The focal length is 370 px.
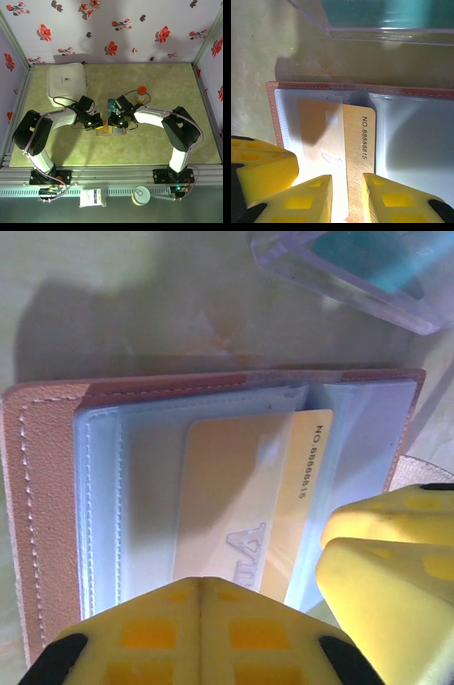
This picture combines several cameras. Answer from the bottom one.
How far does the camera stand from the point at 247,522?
112mm

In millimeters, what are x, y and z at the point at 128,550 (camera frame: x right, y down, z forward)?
(-24, 22, 88)

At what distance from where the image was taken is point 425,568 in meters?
0.090

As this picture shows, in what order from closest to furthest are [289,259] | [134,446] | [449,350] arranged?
[134,446]
[289,259]
[449,350]

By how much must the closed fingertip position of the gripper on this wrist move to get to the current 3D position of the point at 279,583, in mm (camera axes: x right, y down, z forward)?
(26, 17, 45)

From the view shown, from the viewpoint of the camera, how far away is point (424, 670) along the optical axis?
0.267 feet

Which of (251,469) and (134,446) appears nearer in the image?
(134,446)

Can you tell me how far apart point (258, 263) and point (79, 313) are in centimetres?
4.8

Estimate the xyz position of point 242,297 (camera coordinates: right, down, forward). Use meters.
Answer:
(0.004, -0.040, 0.093)

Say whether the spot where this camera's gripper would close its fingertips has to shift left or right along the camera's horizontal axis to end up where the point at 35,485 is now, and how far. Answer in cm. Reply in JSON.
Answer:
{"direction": "left", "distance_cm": 3.1}

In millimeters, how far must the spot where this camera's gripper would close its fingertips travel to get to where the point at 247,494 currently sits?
26

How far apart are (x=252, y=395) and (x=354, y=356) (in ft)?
0.196

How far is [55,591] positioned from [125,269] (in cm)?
7.3

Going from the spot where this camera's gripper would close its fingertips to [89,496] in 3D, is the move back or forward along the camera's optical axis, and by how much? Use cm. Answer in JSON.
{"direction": "back", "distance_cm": 1.8}

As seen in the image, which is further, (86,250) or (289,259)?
(289,259)

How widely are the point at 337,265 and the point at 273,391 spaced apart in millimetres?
38

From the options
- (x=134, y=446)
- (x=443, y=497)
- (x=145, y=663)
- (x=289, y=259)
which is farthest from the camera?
(x=443, y=497)

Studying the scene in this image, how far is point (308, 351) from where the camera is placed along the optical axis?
0.384 ft

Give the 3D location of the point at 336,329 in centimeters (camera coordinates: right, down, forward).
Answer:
(3.5, -4.1, 12.2)

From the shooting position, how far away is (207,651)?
0.059 meters

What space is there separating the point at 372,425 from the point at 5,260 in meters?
0.121

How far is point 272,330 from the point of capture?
10.3 cm

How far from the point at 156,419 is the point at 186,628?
4.1 cm

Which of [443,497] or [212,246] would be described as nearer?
[212,246]

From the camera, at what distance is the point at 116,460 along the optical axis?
7.6 centimetres

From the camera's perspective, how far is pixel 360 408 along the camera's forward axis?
0.127 m

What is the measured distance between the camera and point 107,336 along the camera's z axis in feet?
0.241
